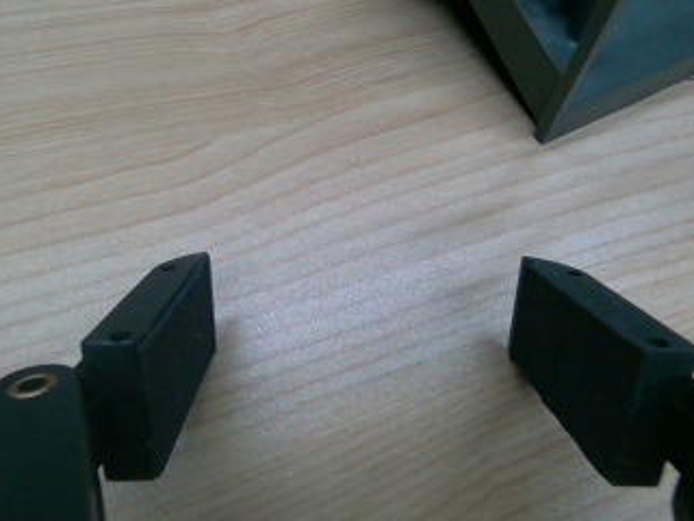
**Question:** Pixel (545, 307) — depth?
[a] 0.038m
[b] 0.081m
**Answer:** [b] 0.081m

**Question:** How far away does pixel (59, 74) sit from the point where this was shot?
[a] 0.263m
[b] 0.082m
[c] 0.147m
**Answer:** [c] 0.147m

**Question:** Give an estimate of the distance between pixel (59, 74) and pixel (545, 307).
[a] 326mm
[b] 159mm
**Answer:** [b] 159mm

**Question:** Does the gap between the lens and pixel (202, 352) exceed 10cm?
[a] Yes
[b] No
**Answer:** [b] No

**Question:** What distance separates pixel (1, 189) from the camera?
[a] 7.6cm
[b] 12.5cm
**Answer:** [b] 12.5cm

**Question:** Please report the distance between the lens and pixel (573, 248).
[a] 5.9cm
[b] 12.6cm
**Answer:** [b] 12.6cm

